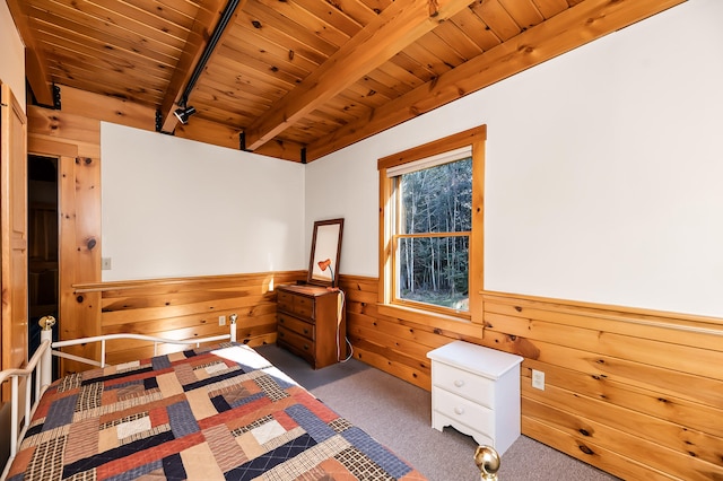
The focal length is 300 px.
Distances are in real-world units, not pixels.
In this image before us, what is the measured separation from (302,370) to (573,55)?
3309mm

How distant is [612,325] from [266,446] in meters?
1.87

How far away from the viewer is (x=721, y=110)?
1.41 metres

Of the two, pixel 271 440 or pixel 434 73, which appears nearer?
pixel 271 440

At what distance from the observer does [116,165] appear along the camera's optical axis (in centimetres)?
286

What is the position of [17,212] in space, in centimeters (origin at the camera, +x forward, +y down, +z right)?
(169, -15, -192)

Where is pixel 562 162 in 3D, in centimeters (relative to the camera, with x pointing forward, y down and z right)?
(189, -49, 125)

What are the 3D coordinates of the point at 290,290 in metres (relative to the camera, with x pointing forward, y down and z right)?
(3.44, 0.57, -0.80)

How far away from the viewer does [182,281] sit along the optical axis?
3164 millimetres

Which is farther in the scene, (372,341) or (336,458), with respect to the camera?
(372,341)

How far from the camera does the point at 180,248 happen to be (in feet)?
10.5

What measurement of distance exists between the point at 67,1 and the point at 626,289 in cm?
352

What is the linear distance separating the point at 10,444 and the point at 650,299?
3.11 m

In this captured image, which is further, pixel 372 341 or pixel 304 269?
pixel 304 269

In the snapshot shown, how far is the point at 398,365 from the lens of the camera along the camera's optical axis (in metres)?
2.90

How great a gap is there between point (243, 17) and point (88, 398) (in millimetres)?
2234

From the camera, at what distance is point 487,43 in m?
2.14

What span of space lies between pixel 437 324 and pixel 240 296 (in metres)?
2.32

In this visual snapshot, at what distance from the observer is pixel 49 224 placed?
3.89 metres

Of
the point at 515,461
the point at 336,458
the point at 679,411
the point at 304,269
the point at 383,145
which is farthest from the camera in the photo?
the point at 304,269

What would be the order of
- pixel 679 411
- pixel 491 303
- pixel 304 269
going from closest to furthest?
pixel 679 411, pixel 491 303, pixel 304 269

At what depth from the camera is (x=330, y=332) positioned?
3.21m

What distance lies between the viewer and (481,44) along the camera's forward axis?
2146mm
